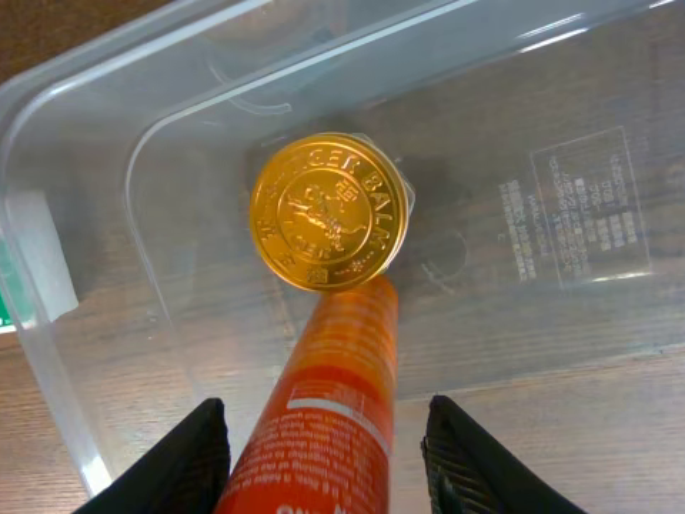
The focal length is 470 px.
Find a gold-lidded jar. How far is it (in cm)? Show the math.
Position in the image: (331, 197)
Edges: (272, 269), (385, 156)
Span in the image = √((385 - 272)² + (269 - 156)²) = 160 px
True span ≈ 4.1 cm
Depth = focal length · true span / span in the image = 470 · 4.1 / 160 = 12.0 cm
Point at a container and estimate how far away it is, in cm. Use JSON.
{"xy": [575, 119], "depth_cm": 15.3}
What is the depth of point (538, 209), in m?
0.161
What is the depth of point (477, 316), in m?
0.172
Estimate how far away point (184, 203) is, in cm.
18.1
